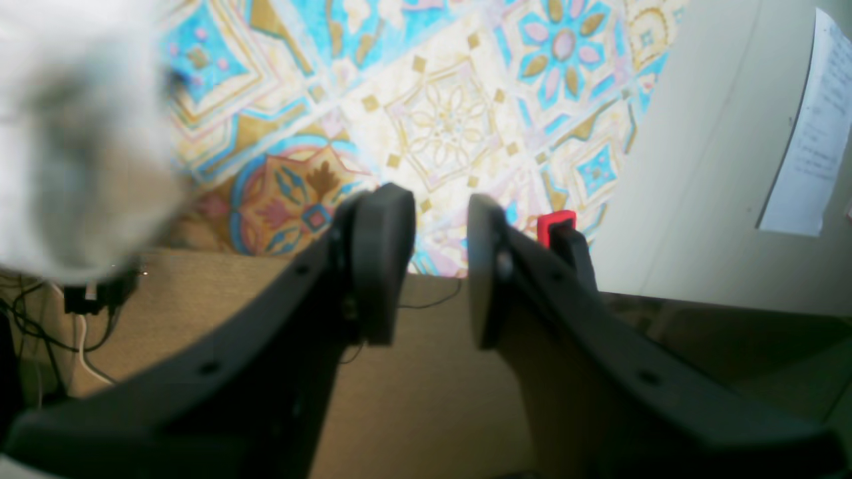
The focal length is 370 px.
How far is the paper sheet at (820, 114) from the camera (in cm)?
35.6
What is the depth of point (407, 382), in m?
1.217
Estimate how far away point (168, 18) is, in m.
0.152
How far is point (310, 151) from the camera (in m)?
0.190
